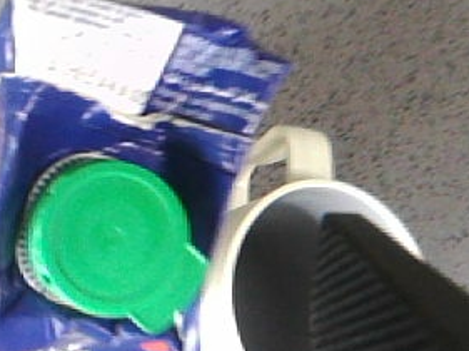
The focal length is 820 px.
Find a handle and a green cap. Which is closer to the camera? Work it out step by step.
Handle: pixel (304, 149), depth: about 31.3 cm
Green cap: pixel (104, 249), depth: about 16.9 cm
Depths: 16.9 < 31.3
Closer: green cap
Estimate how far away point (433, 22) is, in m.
0.46
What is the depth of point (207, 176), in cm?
18.1
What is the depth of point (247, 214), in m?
0.28
